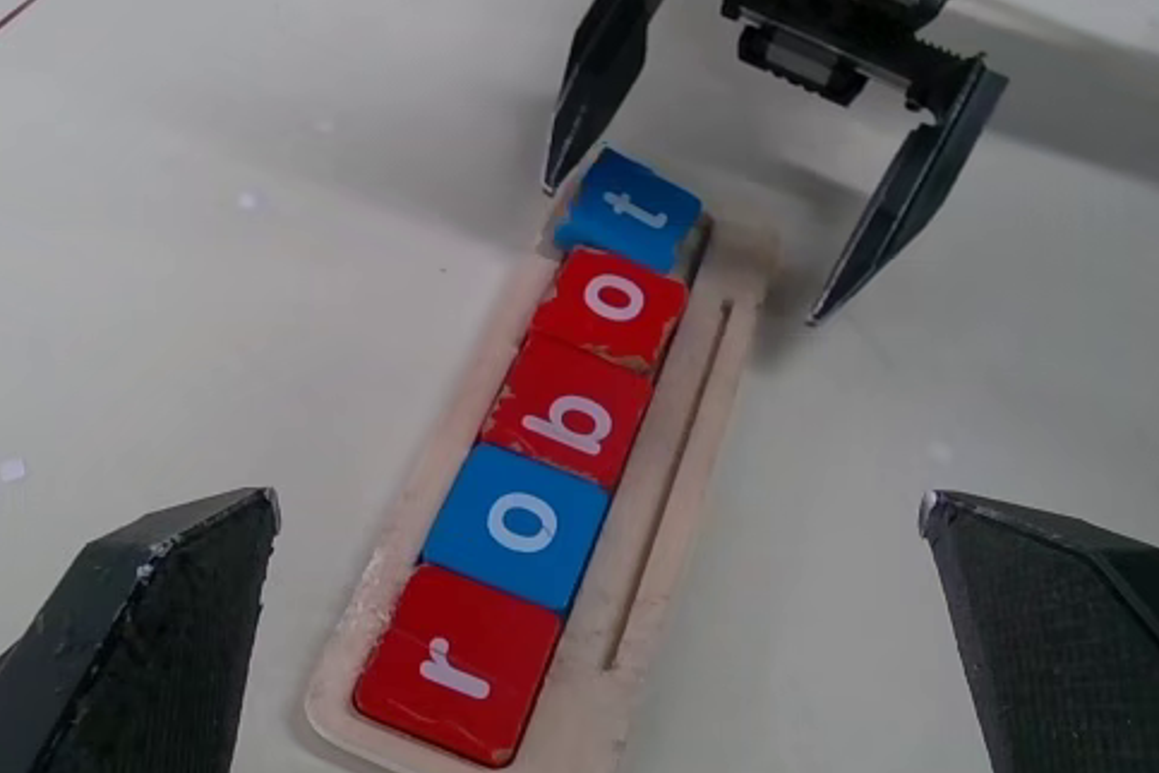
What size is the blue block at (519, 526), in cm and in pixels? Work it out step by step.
True size ≈ 3.2 cm
Edge pixels: (446, 497), (589, 554)
Size in pixels = √((589 - 446)² + (554 - 497)²) = 154 px
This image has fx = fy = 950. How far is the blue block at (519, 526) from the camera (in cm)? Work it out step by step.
Distance = focal length × true size / size in pixels = 950 × 3.2 / 154 = 19.7 cm
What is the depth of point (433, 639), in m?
0.181
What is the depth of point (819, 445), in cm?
22.6
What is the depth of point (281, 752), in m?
0.176
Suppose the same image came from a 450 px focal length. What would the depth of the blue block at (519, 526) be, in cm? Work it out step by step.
Distance = focal length × true size / size in pixels = 450 × 3.2 / 154 = 9.4 cm
